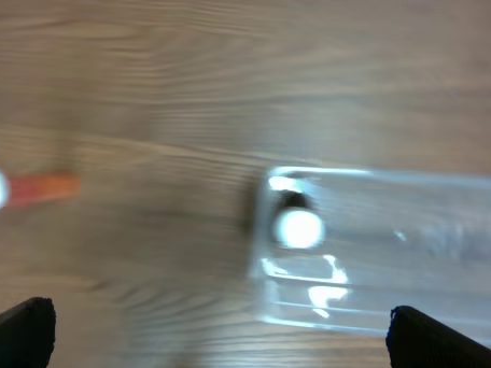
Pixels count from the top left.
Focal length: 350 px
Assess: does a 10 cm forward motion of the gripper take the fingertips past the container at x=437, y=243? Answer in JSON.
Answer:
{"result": false}
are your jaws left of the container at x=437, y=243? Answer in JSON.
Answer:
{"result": true}
